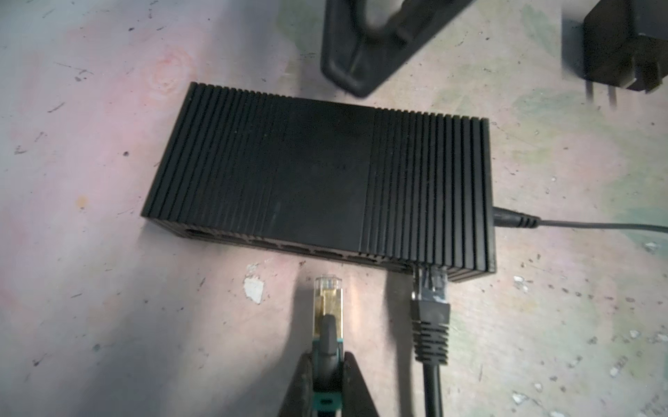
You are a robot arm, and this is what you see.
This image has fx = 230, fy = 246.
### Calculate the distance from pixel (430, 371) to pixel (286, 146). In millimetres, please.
about 105mm

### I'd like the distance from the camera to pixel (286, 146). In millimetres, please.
about 106mm

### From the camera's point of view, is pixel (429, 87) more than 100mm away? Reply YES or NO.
YES

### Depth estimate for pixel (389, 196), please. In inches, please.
about 4in

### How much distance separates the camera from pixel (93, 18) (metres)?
about 0.17m

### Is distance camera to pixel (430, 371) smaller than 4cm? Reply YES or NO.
NO

